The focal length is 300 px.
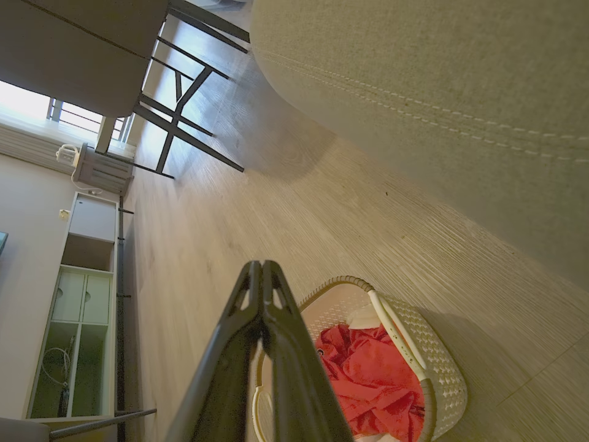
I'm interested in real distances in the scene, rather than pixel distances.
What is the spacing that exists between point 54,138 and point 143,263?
6.847ft

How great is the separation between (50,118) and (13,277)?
1.972 metres

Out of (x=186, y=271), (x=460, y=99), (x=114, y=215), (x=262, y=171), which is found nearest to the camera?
(x=460, y=99)

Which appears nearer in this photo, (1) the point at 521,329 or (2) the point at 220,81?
(1) the point at 521,329

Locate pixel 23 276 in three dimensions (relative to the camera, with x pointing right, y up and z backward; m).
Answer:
(-1.975, -0.409, -1.977)

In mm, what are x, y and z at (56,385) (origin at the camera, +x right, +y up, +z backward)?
(-1345, -935, -1549)

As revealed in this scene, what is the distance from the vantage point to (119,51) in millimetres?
756

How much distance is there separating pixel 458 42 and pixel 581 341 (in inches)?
14.76

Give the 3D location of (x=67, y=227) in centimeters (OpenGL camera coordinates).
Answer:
(-168.1, -4.8, -206.3)

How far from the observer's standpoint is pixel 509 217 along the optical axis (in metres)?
0.205

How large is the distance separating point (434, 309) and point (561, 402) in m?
0.168

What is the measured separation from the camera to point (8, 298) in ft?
5.906

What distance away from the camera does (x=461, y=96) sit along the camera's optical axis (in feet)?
0.576

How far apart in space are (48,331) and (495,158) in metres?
2.085

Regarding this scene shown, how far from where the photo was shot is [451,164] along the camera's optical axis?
0.206 m

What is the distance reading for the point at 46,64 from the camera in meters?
0.677

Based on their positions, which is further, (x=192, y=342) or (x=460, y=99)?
(x=192, y=342)

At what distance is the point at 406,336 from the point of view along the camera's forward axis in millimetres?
363

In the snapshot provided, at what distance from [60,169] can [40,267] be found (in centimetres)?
150.3

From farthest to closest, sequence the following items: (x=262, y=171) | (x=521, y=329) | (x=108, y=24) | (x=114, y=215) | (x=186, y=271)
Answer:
1. (x=114, y=215)
2. (x=186, y=271)
3. (x=262, y=171)
4. (x=108, y=24)
5. (x=521, y=329)

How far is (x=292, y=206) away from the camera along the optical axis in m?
0.832

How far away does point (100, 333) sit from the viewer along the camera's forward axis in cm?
165.6

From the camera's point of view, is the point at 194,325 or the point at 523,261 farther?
the point at 194,325
